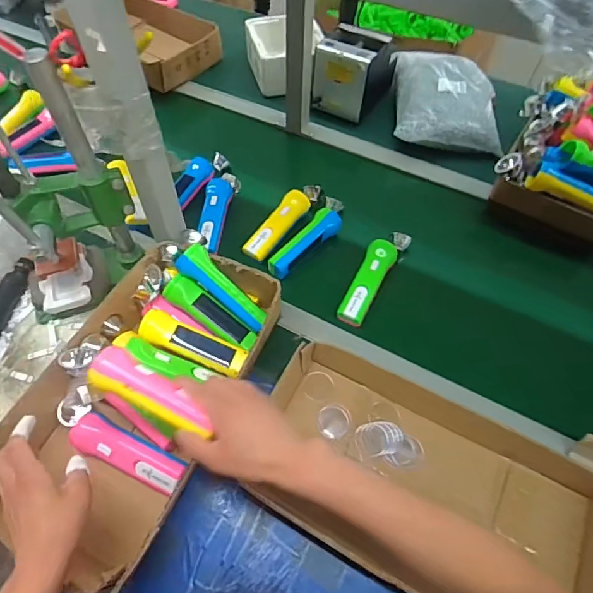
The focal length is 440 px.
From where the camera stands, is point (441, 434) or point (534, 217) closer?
point (441, 434)

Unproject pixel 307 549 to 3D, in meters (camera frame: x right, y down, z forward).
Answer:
(0.012, 0.312, 0.562)

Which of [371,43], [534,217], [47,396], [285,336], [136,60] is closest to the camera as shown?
[136,60]

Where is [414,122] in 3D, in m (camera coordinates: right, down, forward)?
(0.235, -0.351, 0.887)

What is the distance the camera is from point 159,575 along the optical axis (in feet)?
1.77

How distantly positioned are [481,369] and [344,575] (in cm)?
62.5

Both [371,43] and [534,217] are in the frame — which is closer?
[534,217]

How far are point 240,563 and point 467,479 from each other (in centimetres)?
31.7

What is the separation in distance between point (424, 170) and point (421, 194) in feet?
0.18

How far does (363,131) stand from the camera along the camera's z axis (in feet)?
3.25

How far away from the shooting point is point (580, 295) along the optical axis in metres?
0.90

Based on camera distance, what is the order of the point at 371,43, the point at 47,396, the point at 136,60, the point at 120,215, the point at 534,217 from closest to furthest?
the point at 136,60, the point at 47,396, the point at 120,215, the point at 534,217, the point at 371,43

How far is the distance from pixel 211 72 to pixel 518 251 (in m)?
0.85

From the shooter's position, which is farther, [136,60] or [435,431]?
[435,431]

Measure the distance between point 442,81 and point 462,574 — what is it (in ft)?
2.92

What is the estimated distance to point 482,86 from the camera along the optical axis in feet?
3.03

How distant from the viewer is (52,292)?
2.267 feet

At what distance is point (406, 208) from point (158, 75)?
638 millimetres

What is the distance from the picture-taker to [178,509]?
1.889 feet

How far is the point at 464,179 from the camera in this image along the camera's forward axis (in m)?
0.87

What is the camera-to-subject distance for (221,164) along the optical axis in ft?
2.91

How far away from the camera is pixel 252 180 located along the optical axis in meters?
1.10

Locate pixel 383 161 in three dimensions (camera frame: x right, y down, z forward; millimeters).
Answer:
(187, -297, 962)
